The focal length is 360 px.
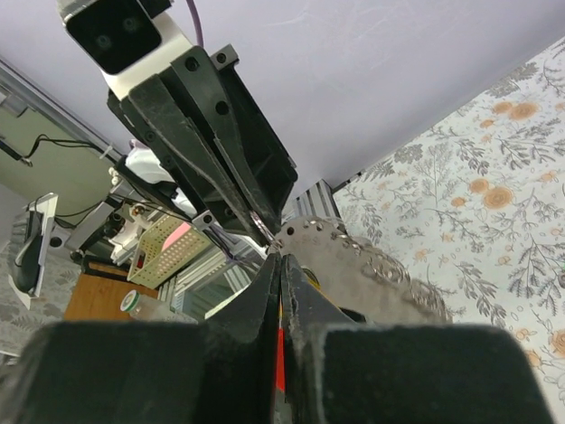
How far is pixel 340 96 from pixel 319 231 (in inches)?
24.44

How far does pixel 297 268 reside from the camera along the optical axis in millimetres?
122

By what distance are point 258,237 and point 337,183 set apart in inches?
27.92

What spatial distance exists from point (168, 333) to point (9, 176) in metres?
2.892

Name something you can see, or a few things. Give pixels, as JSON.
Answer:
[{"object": "keyring", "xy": [262, 226]}, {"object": "keys", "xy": [379, 269]}]

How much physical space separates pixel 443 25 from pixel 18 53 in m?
0.771

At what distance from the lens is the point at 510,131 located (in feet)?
1.875

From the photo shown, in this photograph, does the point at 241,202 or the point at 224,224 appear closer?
the point at 241,202

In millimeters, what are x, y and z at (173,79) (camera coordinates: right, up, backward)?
(-63, 76, -203)

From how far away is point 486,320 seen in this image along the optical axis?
0.421 meters

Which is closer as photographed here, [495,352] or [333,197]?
[495,352]

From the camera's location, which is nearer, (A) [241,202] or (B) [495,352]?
(B) [495,352]

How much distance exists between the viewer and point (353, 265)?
164 mm

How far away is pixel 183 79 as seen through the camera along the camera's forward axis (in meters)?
0.198

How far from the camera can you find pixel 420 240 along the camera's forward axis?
556mm

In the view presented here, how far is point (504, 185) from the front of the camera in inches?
20.39

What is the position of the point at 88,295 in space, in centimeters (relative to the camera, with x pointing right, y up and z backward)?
(-116.8, -50.0, -210.9)

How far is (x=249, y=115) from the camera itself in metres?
0.224
